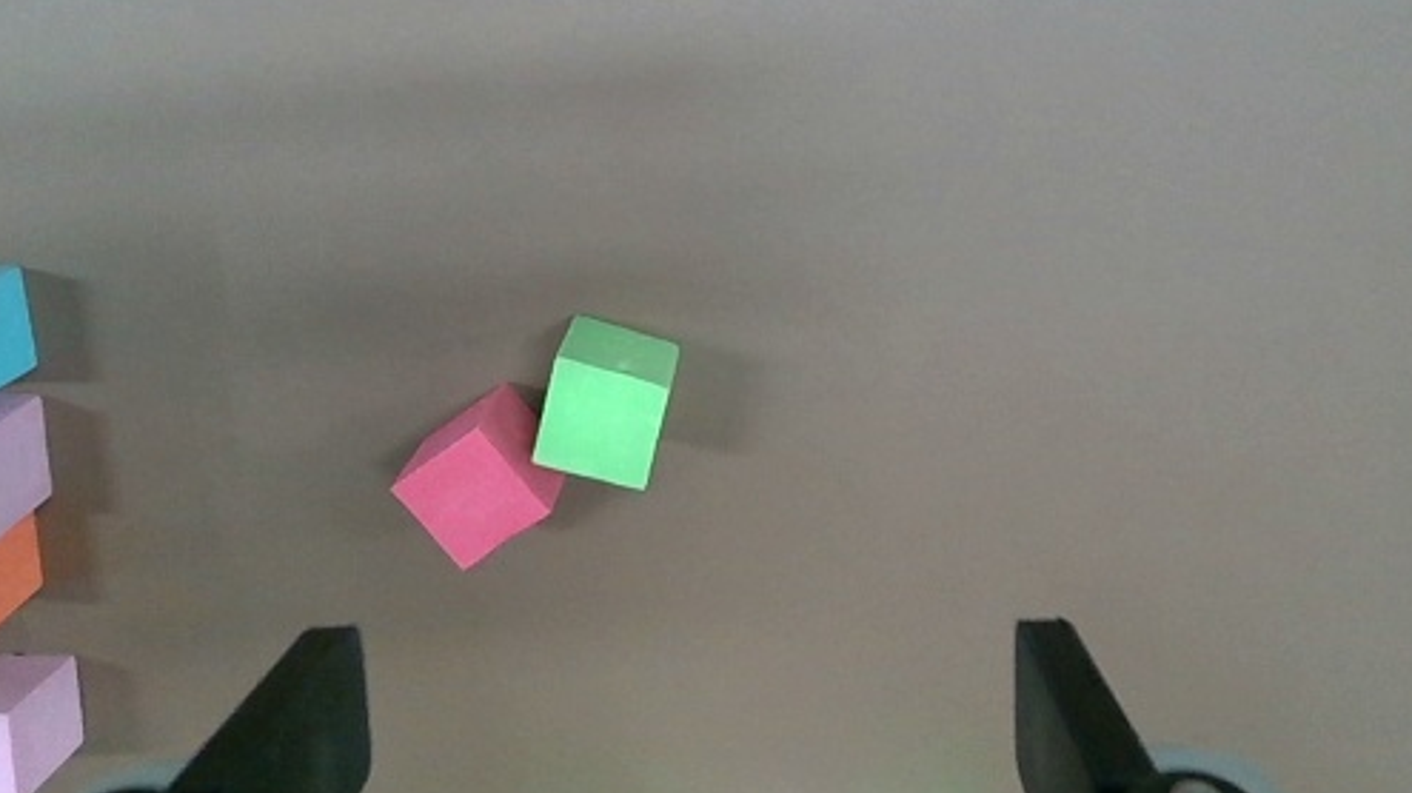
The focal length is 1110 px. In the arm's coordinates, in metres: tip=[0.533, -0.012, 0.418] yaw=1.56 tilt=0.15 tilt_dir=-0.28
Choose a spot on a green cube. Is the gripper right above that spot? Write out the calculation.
Green cube: pixel (609, 383)
Spot straight below the gripper: (768, 141)
Error right in the picture ≈ -0.078 m
Error up in the picture ≈ -0.110 m
Picture right, in the arm's axes = (cos(yaw), sin(yaw)) = (cos(1.56), sin(1.56)) = (0.011, 1.000)
Picture up, in the arm's axes = (-sin(yaw), cos(yaw)) = (-1.000, 0.011)
Move = error right * picture right + error up * picture up = -0.078 * (0.011, 1.000) + (-0.110) * (-1.000, 0.011) = (0.109, -0.079) m
New position = tip + move = (0.533, -0.012) + (0.109, -0.079) = (0.642, -0.091) m
Length of the move = sqrt(0.109^2 + (-0.079)^2) = 0.135 m
Lined up (within 0.02 m)? 0.135 >= 0.02, so no
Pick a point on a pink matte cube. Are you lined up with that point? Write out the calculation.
Pink matte cube: pixel (477, 489)
Spot straight below the gripper: (768, 141)
Error right in the picture ≈ -0.148 m
Error up in the picture ≈ -0.168 m
Picture right, in the arm's axes = (cos(yaw), sin(yaw)) = (cos(1.56), sin(1.56)) = (0.011, 1.000)
Picture up, in the arm's axes = (-sin(yaw), cos(yaw)) = (-1.000, 0.011)
Move = error right * picture right + error up * picture up = -0.148 * (0.011, 1.000) + (-0.168) * (-1.000, 0.011) = (0.166, -0.150) m
New position = tip + move = (0.533, -0.012) + (0.166, -0.150) = (0.699, -0.162) m
Length of the move = sqrt(0.166^2 + (-0.150)^2) = 0.224 m
Lined up (within 0.02 m)? 0.224 >= 0.02, so no
